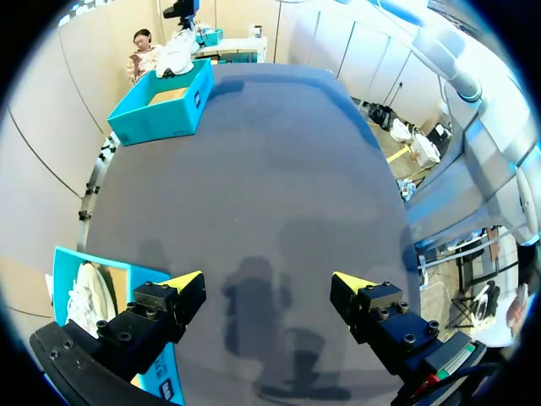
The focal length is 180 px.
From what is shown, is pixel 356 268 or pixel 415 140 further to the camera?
pixel 415 140

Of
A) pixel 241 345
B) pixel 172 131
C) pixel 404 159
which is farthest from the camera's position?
pixel 404 159

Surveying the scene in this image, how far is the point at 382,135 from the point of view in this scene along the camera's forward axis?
1809 mm

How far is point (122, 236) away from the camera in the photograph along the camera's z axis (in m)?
0.34

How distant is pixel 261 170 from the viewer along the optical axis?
44.8cm

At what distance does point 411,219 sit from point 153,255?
1001mm

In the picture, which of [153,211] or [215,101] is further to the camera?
[215,101]

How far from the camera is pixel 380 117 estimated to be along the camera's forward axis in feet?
5.94

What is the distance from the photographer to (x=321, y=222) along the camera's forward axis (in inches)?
15.73

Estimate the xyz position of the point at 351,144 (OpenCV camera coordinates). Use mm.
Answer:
(274, -210, 525)

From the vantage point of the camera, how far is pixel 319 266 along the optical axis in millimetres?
357

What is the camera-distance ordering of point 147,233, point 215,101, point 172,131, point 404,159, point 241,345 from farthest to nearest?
point 404,159 → point 215,101 → point 172,131 → point 147,233 → point 241,345

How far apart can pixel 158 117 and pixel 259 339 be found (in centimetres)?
61.2

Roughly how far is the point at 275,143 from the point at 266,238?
0.908 feet

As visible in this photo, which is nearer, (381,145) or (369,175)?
(369,175)

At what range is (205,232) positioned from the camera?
0.37m

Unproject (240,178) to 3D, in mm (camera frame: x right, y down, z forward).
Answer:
(-70, -72, 434)

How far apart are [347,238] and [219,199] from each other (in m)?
0.31

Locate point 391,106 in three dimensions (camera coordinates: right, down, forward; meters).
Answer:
(1.783, -1.465, 1.826)

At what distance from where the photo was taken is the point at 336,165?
47.7 cm

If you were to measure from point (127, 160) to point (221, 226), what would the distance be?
0.42 meters

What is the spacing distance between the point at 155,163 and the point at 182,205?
0.18 meters

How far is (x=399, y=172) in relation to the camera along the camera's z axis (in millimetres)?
1579
